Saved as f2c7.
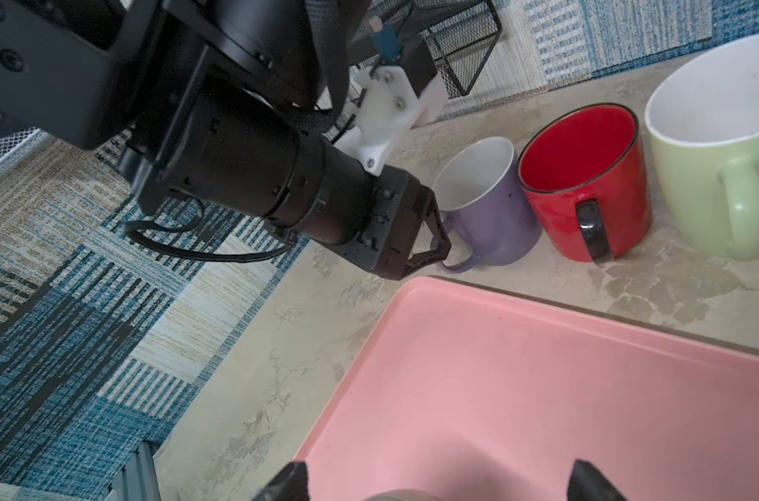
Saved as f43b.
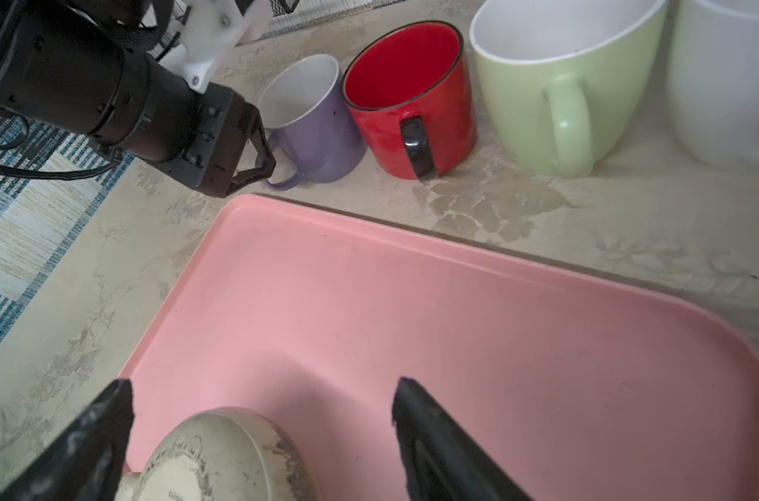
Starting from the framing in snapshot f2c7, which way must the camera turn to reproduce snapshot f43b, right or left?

right

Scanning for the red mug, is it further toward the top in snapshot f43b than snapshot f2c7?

yes

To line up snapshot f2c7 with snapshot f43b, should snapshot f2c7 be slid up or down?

up

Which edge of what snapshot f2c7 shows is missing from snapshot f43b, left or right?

left

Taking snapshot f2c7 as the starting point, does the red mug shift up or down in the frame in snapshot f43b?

up

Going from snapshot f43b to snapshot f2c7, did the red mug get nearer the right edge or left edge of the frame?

right edge

